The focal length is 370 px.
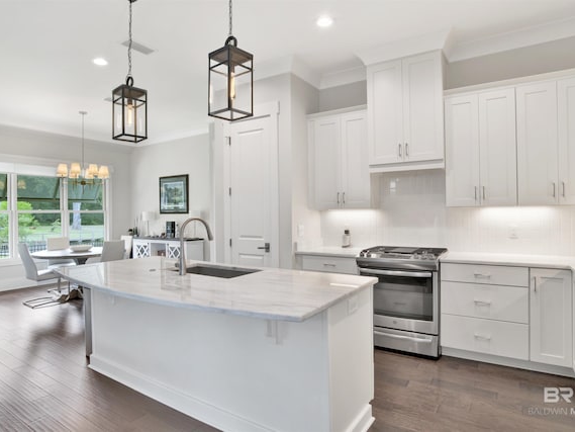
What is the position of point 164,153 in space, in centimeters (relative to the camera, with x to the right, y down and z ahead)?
(-249, -127, 747)

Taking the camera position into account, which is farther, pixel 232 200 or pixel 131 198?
pixel 131 198

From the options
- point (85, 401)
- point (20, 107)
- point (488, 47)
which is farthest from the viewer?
point (20, 107)

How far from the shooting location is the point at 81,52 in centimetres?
364

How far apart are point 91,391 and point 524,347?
3363mm

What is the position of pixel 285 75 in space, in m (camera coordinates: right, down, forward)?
(-0.02, -1.49, 3.92)

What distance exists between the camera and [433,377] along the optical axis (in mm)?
2895

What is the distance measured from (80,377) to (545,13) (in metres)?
4.82

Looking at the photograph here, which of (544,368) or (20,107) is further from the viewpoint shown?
(20,107)

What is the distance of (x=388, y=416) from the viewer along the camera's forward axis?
2.36 m

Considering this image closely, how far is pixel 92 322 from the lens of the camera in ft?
10.6

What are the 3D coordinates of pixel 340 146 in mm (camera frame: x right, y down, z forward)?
(571, -757, 4011)

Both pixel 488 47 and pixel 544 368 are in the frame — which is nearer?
pixel 544 368

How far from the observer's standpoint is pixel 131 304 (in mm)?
2764

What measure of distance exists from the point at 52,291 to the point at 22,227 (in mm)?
1382

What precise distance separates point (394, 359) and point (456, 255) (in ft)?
3.64

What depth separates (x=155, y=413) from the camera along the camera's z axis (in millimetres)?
2427

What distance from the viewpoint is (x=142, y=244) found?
705cm

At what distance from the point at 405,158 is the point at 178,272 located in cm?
234

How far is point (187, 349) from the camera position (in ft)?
7.98

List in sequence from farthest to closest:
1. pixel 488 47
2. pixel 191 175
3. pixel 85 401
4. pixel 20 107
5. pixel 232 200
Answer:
pixel 191 175 → pixel 20 107 → pixel 232 200 → pixel 488 47 → pixel 85 401

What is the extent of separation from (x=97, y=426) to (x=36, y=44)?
10.9ft

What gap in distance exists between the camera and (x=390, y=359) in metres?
3.28
